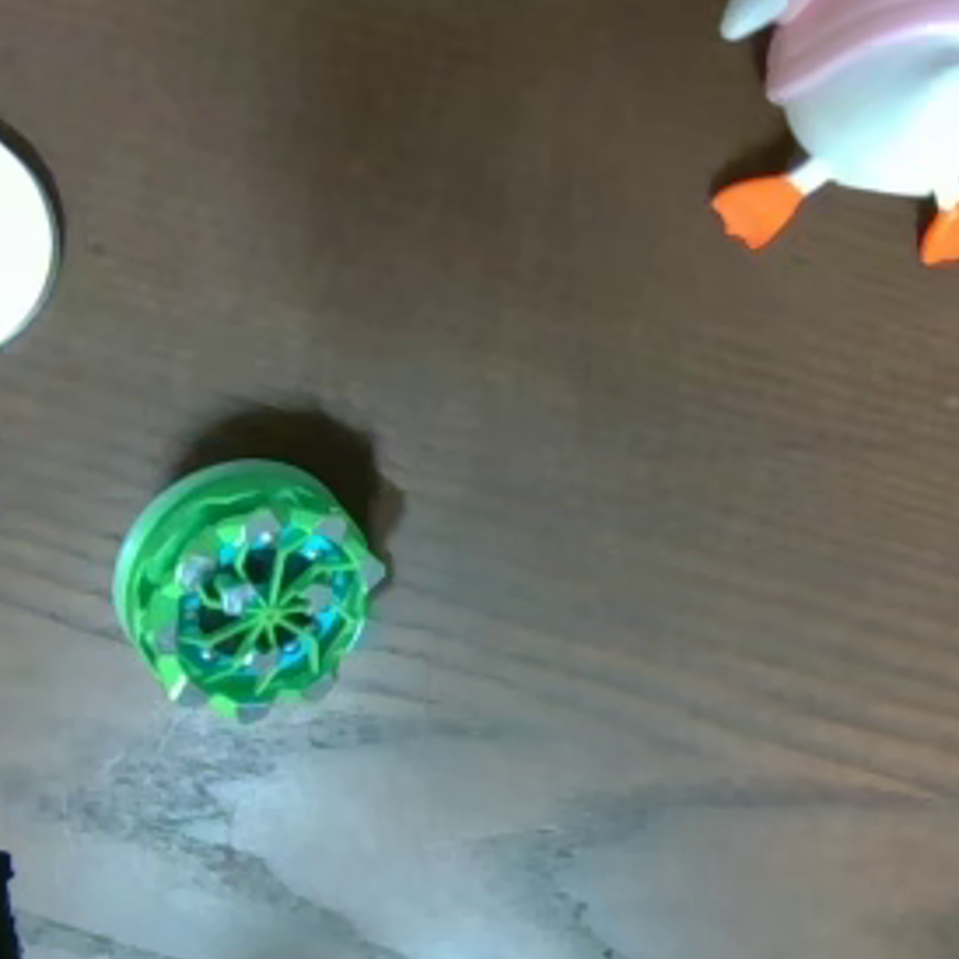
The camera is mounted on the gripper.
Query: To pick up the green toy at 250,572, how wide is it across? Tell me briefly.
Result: Best guess: 48 mm.
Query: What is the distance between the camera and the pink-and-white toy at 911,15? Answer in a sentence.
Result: It's roughly 216 mm from the lens.
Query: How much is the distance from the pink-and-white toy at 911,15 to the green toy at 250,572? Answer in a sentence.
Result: I'd say 168 mm.
